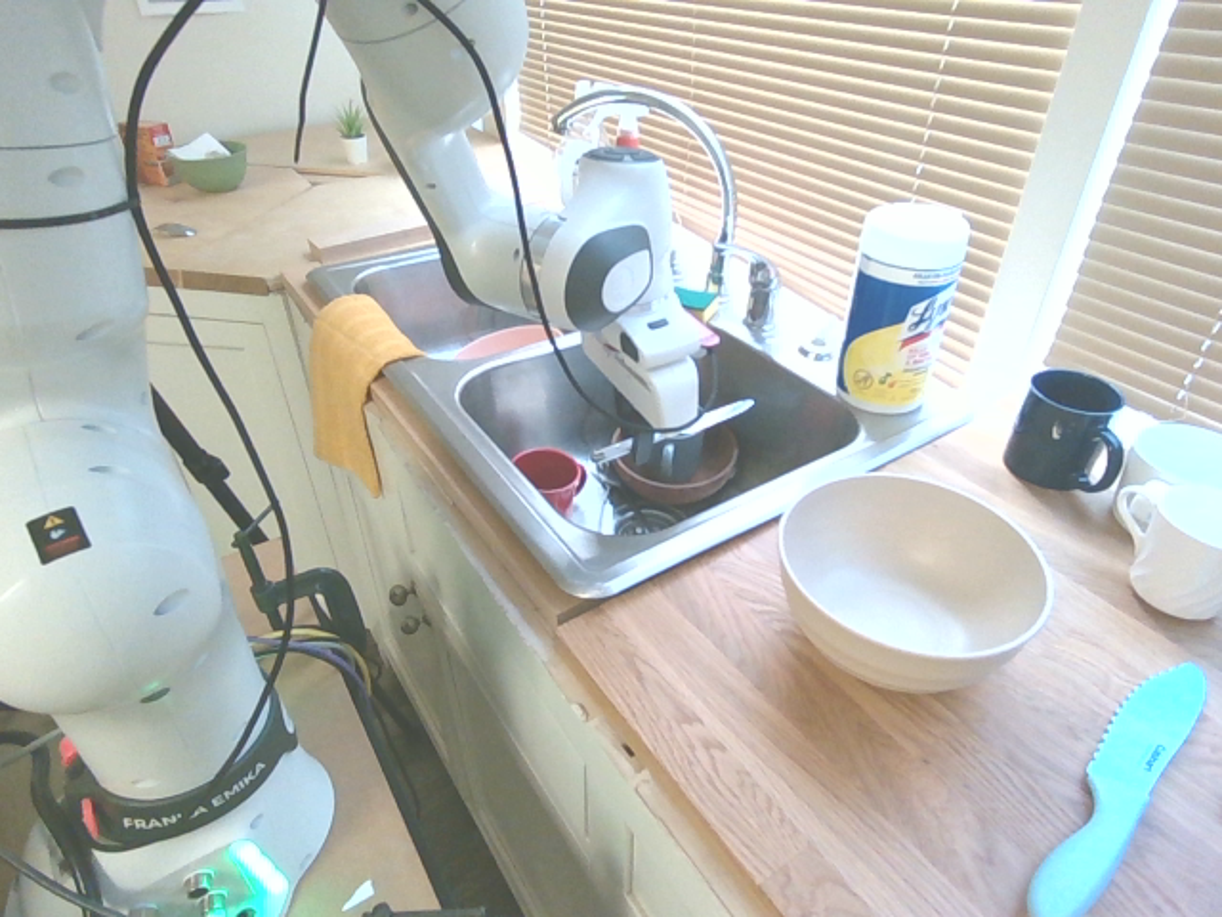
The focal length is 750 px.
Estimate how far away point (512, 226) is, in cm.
63.4
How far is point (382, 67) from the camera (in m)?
0.431
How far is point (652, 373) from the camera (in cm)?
70.6
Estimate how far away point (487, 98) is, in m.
0.457
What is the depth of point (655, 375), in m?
0.706
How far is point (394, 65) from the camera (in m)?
0.427
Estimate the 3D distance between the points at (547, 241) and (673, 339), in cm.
15.6
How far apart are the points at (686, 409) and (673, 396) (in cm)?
2.3
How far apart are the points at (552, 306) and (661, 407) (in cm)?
15.7
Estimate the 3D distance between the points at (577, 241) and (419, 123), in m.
0.164
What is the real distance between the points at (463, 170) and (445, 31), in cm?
19.4
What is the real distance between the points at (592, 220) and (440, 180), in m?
0.124
